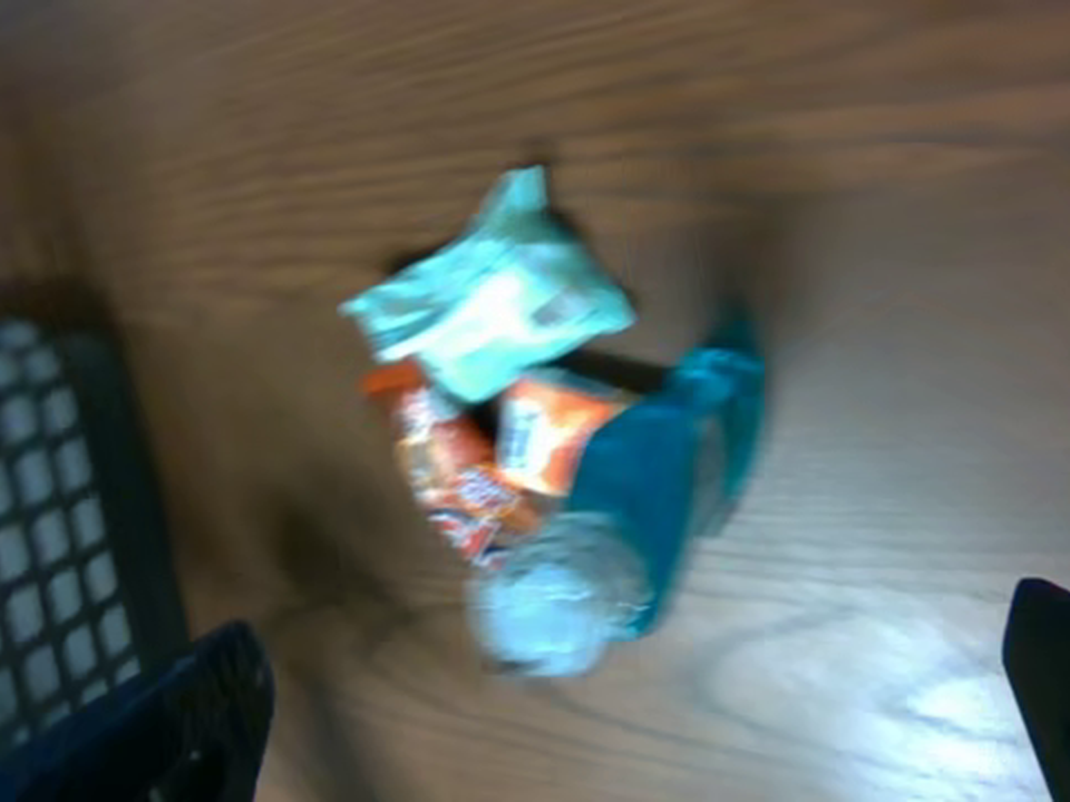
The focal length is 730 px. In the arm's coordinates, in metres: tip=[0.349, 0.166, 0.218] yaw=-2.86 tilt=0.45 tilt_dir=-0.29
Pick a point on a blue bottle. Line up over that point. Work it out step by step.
Blue bottle: pixel (574, 598)
Where the gripper would land: (826, 389)
Offset right in the picture: about -0.034 m
Offset up in the picture: about -0.023 m
Picture right, in the arm's axes = (cos(yaw), sin(yaw)) = (cos(-2.86), sin(-2.86)) = (-0.961, -0.278)
Picture up, in the arm's axes = (-sin(yaw), cos(yaw)) = (0.278, -0.961)
Move = offset right * picture right + offset up * picture up = -0.034 * (-0.961, -0.278) + (-0.023) * (0.278, -0.961) = (0.026, 0.032) m
Target = tip + move = (0.349, 0.166) + (0.026, 0.032) = (0.375, 0.198) m
Distance to move = sqrt(0.026^2 + 0.032^2) = 0.041 m
Lined up to begin with (within 0.02 m)? 0.041 >= 0.02, so no
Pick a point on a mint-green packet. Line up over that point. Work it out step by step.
Mint-green packet: pixel (491, 308)
Where the gripper would land: (826, 389)
Offset right in the picture: about -0.136 m
Offset up in the picture: about 0.032 m
Picture right, in the arm's axes = (cos(yaw), sin(yaw)) = (cos(-2.86), sin(-2.86)) = (-0.961, -0.278)
Picture up, in the arm's axes = (-sin(yaw), cos(yaw)) = (0.278, -0.961)
Move = offset right * picture right + offset up * picture up = -0.136 * (-0.961, -0.278) + 0.032 * (0.278, -0.961) = (0.140, 0.007) m
Target = tip + move = (0.349, 0.166) + (0.140, 0.007) = (0.489, 0.173) m
Distance to move = sqrt(0.140^2 + 0.007^2) = 0.140 m
Lined up to begin with (within 0.02 m)? 0.140 >= 0.02, so no
